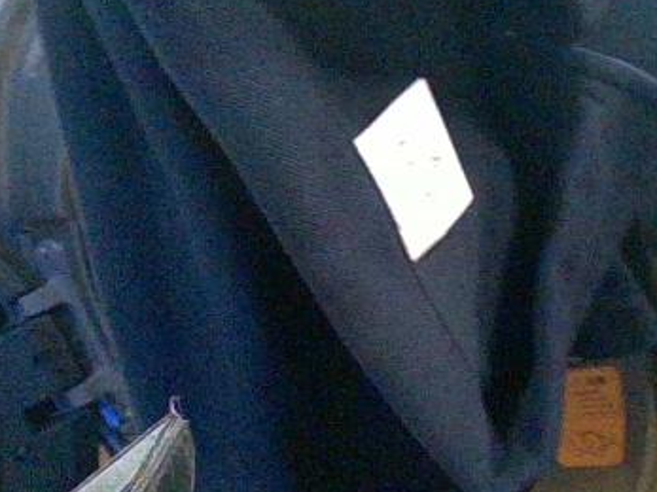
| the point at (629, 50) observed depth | 28.7 cm. |
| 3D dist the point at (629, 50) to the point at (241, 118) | 19.9 cm. |
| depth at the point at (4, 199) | 56.7 cm. |
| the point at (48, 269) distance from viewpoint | 58.5 cm. |
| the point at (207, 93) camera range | 14.8 cm. |
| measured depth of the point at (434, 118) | 19.5 cm. |
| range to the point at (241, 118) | 15.1 cm. |
